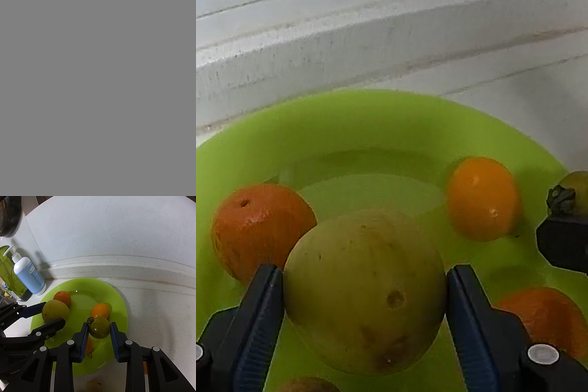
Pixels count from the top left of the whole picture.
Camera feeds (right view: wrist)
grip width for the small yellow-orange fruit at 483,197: 3 cm.
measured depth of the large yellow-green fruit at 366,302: 10 cm.
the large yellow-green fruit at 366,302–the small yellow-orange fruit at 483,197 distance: 9 cm.
